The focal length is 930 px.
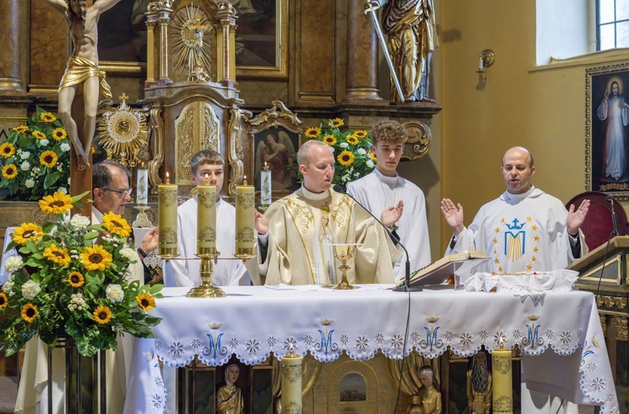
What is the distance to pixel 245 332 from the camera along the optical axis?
159 inches

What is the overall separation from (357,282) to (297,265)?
362 millimetres

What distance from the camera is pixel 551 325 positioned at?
440 cm

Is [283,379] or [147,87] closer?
[283,379]

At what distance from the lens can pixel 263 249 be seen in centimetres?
501

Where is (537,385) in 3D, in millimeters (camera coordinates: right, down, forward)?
(1149, 917, 4781)

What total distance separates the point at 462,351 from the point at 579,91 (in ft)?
19.8

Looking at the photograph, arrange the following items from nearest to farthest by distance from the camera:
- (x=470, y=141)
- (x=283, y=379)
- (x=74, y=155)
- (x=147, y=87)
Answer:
(x=283, y=379) → (x=74, y=155) → (x=147, y=87) → (x=470, y=141)

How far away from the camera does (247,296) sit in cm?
418

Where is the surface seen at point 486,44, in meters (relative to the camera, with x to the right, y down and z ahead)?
(1.95, -1.84, 10.48)

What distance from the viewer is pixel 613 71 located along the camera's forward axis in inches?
368

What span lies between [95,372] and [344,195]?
6.55 ft

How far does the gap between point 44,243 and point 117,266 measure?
1.04 ft

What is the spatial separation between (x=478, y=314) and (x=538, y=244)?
2232 millimetres

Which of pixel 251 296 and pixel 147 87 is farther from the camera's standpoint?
pixel 147 87

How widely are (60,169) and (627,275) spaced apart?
4.92m

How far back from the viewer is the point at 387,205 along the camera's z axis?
680 cm

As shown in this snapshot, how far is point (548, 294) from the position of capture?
4406 mm

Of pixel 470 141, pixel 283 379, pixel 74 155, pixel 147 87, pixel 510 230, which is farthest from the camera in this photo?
pixel 470 141

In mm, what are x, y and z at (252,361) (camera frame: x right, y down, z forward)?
(-269, 674, 4051)

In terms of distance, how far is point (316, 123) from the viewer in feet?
33.6

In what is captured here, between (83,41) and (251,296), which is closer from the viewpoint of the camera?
(251,296)

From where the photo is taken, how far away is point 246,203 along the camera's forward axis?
166 inches
